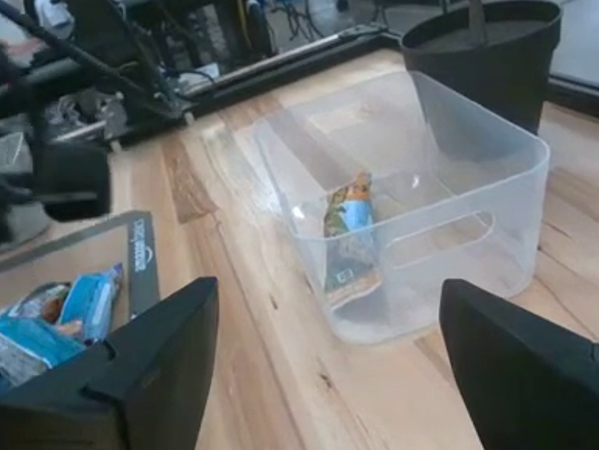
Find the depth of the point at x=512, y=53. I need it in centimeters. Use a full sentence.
The depth at the point at x=512, y=53 is 36.2 centimetres.
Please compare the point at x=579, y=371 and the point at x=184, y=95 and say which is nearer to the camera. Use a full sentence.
Of the point at x=579, y=371 and the point at x=184, y=95, the camera is closer to the point at x=579, y=371.
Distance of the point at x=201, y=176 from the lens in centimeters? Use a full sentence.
The distance from the camera to the point at x=201, y=176 comes out to 54.7 centimetres.
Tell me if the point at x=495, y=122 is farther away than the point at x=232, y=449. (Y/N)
Y
